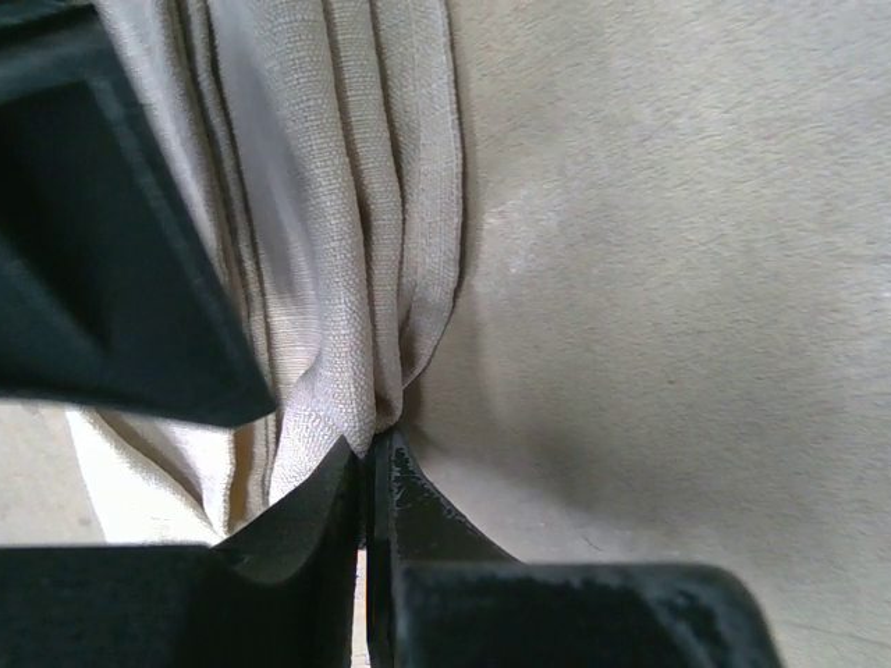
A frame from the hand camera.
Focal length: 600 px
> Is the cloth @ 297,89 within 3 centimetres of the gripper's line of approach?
Nope.
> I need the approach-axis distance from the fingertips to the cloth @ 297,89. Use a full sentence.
For the fingertips to be even with the cloth @ 297,89, the arm must advance 38 millimetres.
